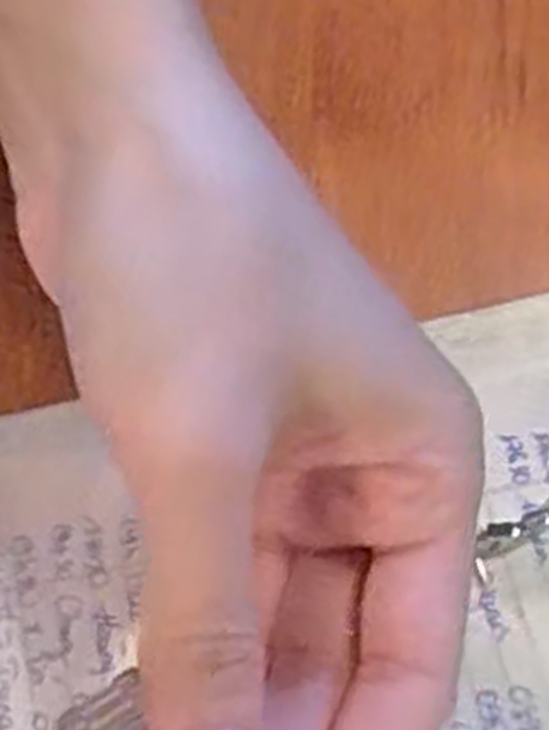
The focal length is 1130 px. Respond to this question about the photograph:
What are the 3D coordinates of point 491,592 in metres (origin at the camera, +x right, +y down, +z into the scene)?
(0.044, 0.046, 0.238)

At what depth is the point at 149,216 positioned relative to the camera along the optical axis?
166mm

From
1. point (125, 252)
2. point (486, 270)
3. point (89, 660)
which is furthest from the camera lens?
point (486, 270)

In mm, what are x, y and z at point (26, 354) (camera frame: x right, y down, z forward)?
(-56, -3, 257)

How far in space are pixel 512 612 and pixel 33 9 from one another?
0.150 meters

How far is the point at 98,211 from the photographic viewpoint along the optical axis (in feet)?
0.550

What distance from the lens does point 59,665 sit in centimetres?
23.0

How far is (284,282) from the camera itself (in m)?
0.171

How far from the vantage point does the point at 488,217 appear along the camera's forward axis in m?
0.272

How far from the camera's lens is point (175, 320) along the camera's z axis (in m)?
0.162

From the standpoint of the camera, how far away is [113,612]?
0.233 m

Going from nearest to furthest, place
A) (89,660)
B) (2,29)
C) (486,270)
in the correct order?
(2,29)
(89,660)
(486,270)

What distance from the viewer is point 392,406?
0.179 metres

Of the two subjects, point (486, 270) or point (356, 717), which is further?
point (486, 270)

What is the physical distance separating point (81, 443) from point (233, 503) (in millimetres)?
90

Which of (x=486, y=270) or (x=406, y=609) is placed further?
(x=486, y=270)

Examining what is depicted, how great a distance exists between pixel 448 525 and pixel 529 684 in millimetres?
65

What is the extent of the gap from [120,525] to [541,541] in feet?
0.287

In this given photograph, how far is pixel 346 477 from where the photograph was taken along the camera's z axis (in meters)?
0.185

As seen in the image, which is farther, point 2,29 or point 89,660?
point 89,660

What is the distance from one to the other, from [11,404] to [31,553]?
3.6 centimetres

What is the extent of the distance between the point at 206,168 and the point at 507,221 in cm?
12.2

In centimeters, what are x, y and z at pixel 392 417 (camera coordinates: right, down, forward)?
(1.8, 0.8, 17.9)
